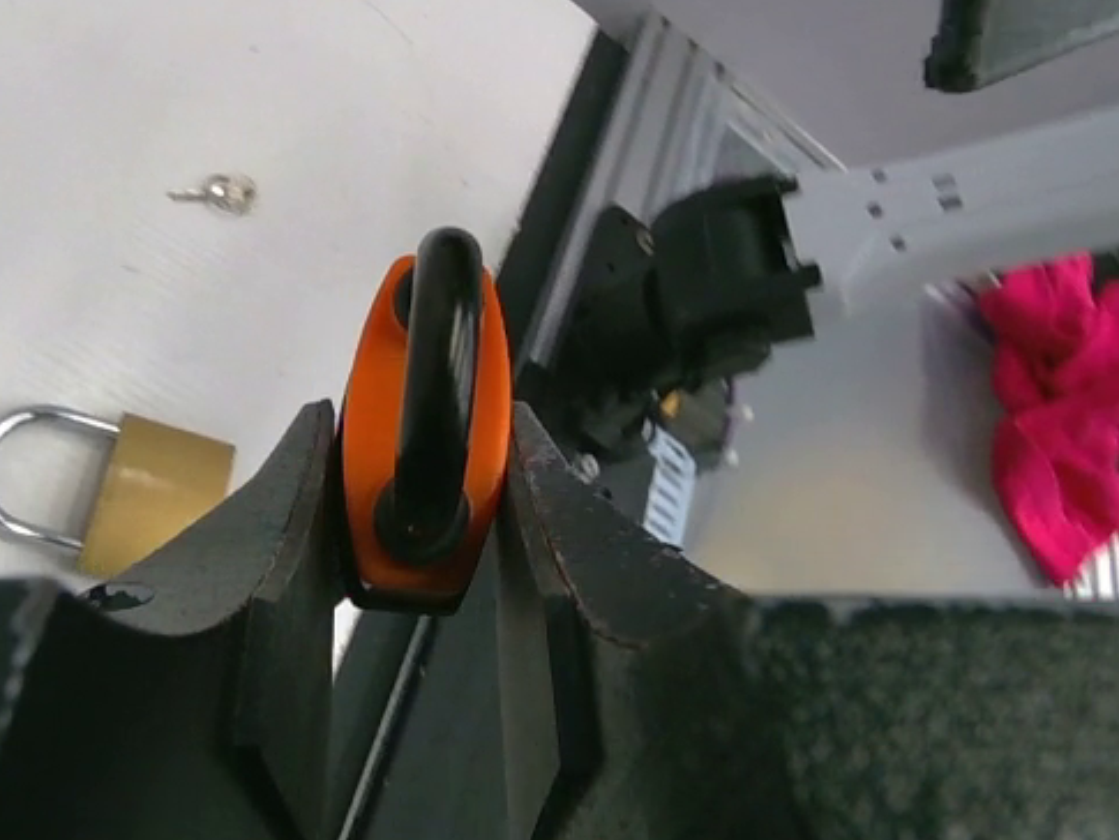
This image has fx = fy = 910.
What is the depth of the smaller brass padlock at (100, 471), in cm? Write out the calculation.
True size ≈ 5.3 cm
Edges: (76, 551), (115, 425)
Size in the image = √((115 − 76)² + (551 − 425)²) = 132 px
Distance from the camera = focal length × true size ÷ size in the image = 910 × 5.3 ÷ 132 = 36.5 cm
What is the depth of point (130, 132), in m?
0.434
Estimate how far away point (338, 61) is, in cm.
51.8
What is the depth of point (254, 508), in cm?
9.8
